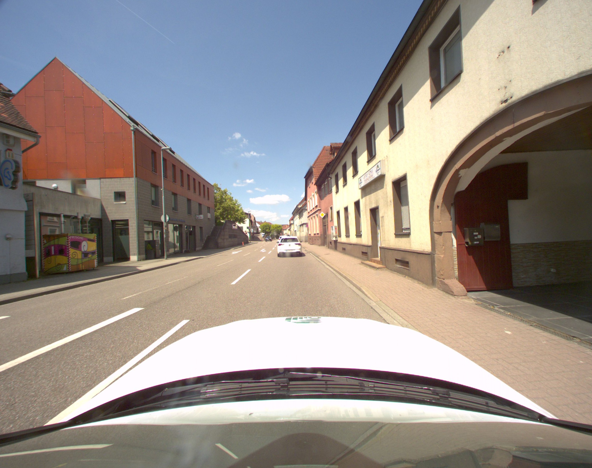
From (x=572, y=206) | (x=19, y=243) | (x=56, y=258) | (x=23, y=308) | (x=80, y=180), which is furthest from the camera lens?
(x=80, y=180)

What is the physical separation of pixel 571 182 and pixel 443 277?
4.01 m

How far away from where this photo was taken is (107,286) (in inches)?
322

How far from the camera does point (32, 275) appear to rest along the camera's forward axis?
9257 mm

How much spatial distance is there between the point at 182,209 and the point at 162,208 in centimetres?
416

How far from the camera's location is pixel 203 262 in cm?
1464

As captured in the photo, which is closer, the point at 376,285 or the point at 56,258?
the point at 376,285

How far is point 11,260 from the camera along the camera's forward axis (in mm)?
8394

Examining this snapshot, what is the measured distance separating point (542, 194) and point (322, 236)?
19.2 metres

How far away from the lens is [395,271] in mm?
7230

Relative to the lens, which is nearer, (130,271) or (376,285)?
(376,285)

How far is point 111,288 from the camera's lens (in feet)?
24.9

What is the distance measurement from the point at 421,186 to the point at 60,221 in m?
18.7

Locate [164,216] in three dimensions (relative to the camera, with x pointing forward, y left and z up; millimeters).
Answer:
(16342, 10042, 1187)

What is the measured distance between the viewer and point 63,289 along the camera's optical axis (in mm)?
7813

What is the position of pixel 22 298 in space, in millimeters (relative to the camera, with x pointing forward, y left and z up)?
(6711, 8399, -1965)

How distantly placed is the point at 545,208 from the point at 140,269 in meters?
16.2

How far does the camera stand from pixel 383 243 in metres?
8.23

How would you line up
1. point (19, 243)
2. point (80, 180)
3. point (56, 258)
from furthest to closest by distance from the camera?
point (80, 180), point (56, 258), point (19, 243)

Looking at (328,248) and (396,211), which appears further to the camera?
(328,248)

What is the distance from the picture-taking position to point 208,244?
29292 millimetres

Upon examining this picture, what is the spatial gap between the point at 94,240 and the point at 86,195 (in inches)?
243

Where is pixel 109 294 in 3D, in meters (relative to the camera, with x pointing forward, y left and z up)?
(6.60, 5.67, -1.82)
